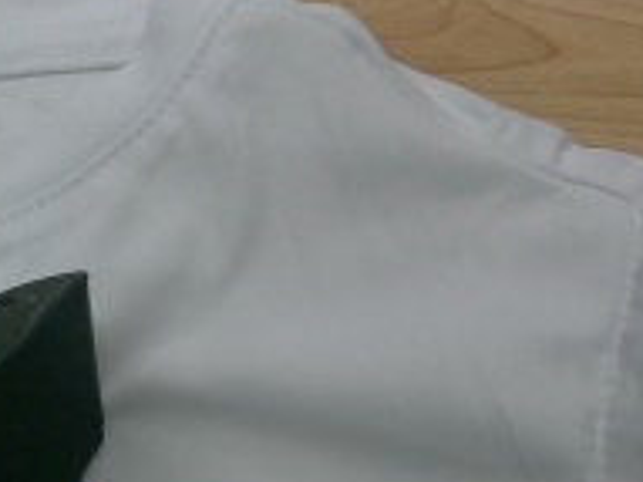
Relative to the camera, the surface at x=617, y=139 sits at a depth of 4.8 in.
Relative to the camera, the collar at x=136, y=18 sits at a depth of 5.1 in.
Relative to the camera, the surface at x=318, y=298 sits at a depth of 3.8 in.
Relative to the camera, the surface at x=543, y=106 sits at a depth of 5.0 in.
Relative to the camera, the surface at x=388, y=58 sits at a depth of 4.7 in.
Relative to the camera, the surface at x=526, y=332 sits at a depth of 3.6 in.
